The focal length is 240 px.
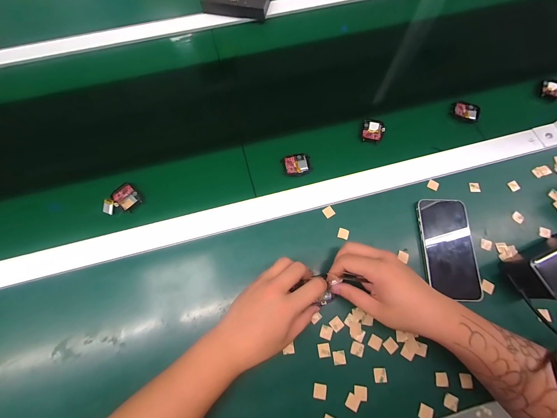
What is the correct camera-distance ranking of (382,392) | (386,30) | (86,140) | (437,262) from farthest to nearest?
(386,30) > (86,140) > (437,262) > (382,392)

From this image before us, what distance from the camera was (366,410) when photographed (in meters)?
0.30

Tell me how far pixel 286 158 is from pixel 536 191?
412 mm

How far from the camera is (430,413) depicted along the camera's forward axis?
11.81 inches

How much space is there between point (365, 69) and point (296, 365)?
0.93 meters

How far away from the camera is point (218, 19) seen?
0.52 metres

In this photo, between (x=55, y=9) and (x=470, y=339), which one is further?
(x=55, y=9)

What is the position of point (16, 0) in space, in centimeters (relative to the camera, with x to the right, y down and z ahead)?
(-57.6, -45.8, 53.5)

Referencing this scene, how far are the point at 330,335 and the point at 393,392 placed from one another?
10.2 centimetres

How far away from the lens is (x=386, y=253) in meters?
0.29

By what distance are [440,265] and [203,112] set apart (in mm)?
672

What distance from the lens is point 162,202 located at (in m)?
0.60

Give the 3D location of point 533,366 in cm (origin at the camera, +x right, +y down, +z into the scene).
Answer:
(26.5, 16.3, 25.3)

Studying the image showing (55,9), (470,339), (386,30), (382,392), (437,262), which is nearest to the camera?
(470,339)

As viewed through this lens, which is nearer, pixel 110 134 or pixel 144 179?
pixel 110 134

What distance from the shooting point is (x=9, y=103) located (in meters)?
0.43

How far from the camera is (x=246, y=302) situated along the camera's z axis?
0.930ft

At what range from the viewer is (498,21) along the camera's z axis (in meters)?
0.63

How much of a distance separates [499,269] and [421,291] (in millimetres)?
174

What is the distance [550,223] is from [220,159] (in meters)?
0.71

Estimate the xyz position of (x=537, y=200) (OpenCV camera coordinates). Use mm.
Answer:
(418, -13, 392)

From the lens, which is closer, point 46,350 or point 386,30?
point 46,350

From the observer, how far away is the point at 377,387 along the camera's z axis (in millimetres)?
310
